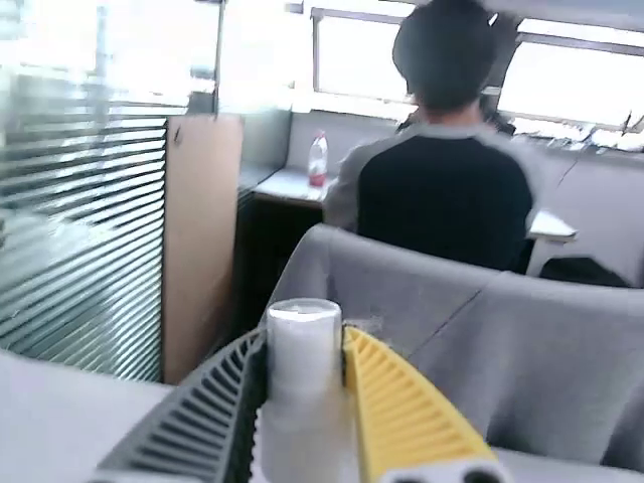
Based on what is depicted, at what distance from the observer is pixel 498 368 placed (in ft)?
1.642

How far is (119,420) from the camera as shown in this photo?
464 mm

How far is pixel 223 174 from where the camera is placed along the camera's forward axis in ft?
3.909

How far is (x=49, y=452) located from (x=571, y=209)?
195.9cm

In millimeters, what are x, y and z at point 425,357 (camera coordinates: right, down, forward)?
(115, 129, 515)

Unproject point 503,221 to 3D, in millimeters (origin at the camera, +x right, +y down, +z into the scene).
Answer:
(271, -33, 687)

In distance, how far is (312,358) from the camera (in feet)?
0.373

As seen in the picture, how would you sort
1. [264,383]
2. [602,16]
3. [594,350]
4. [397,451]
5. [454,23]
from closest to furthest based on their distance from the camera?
[397,451], [264,383], [594,350], [454,23], [602,16]

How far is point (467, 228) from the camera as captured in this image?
0.692m

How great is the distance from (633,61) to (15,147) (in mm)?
2025

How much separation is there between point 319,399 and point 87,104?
763mm

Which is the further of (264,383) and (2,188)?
(2,188)

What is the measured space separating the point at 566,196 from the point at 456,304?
1644mm

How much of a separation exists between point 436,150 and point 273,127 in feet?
2.902

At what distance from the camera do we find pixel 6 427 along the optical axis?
44.6 centimetres

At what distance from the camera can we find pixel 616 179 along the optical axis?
1811 millimetres

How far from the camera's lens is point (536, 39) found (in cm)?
178.4

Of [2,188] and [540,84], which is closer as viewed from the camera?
[2,188]

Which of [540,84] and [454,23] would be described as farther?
[540,84]

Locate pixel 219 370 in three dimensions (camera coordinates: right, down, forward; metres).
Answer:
(-0.023, 0.028, 0.100)

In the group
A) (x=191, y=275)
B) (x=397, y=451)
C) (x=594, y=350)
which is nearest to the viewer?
(x=397, y=451)

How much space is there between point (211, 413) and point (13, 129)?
0.684 m

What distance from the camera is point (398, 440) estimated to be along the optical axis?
3.26 inches
